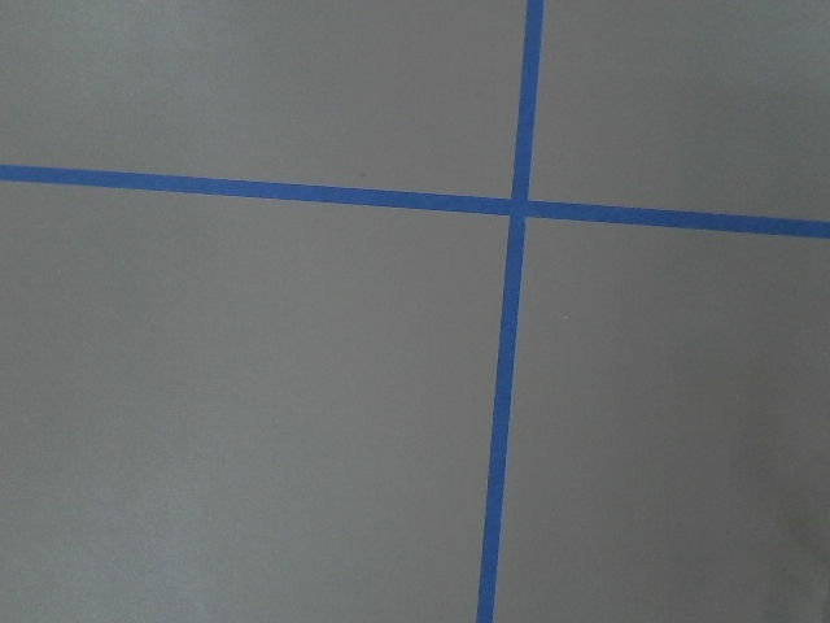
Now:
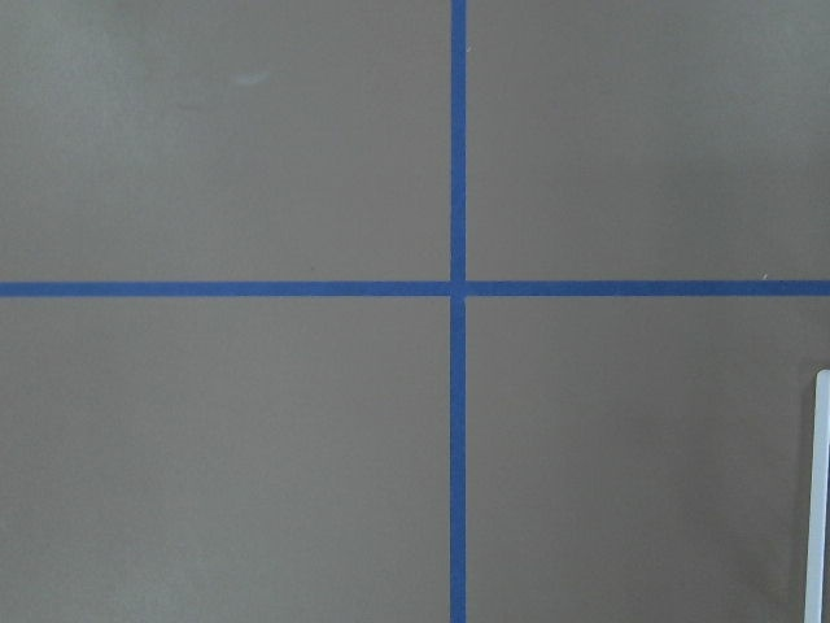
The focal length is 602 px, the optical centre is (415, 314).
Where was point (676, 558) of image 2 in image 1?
[721, 506]
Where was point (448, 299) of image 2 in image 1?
[507, 218]
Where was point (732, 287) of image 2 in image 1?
[814, 229]
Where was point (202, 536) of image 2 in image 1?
[231, 446]
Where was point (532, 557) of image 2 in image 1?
[571, 493]
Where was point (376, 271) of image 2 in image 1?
[432, 183]
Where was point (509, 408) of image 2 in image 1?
[561, 339]
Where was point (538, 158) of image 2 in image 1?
[619, 71]
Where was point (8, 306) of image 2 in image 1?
[37, 191]
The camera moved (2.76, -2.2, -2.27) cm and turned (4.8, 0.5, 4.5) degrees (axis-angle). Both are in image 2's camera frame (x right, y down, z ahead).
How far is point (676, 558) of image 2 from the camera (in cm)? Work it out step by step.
In image 1: (721, 506)
Lens distortion: small
Corrected for the turn = (721, 506) rotated by (-4.8, -0.5, -4.5) degrees = (740, 537)
Disparity in x = 740 - 676 = 64 px
Pixels from centre = 740 - 415 = 325 px
Depth = (focal length · move right - pixels from centre · move ahead) / disparity = (602 · 2.76 - 325 · (-2.27)) / 64 = (1661.52 - (-737.75)) / 64 = 2399.27 / 64 = 37.5 cm
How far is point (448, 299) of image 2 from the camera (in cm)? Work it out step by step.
In image 1: (507, 218)
Lens distortion: small
Corrected for the turn = (507, 218) rotated by (-4.8, -0.5, -4.5) degrees = (495, 263)
Disparity in x = 495 - 448 = 47 px
Pixels from centre = 495 - 415 = 80 px
Depth = (focal length · move right - pixels from centre · move ahead) / disparity = (602 · 2.76 - 80 · (-2.27)) / 47 = (1661.52 - (-181.6)) / 47 = 1843.12 / 47 = 39.2 cm
